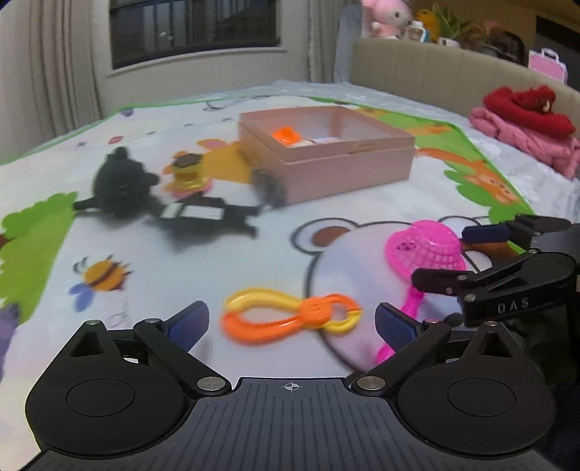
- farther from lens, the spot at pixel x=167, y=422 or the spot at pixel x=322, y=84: the spot at pixel x=322, y=84
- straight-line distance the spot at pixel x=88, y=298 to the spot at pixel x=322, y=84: 1471 millimetres
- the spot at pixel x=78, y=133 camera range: 550 millimetres
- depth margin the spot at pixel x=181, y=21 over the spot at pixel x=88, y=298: 1263 millimetres
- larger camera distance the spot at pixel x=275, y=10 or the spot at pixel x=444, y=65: the spot at pixel x=275, y=10
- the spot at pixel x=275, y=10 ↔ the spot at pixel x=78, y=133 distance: 2078 millimetres
